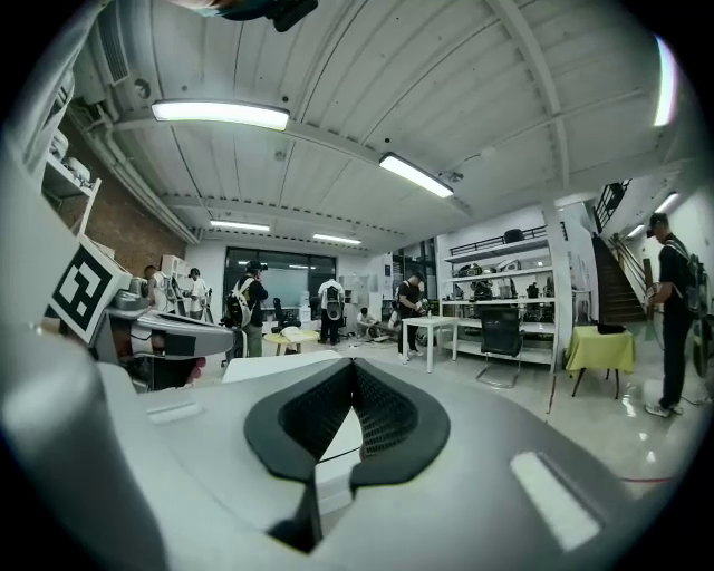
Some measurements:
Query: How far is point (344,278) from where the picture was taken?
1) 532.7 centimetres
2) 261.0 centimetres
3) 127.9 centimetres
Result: 1) 532.7 centimetres
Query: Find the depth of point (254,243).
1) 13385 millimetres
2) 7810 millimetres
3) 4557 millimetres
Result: 3) 4557 millimetres
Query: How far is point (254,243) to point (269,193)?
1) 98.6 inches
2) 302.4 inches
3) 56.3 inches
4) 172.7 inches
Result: 1) 98.6 inches
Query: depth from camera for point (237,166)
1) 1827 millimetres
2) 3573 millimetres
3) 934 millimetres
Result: 1) 1827 millimetres
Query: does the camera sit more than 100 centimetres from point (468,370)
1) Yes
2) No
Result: 1) Yes
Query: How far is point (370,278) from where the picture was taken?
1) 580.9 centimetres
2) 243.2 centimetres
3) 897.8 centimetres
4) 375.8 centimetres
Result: 1) 580.9 centimetres
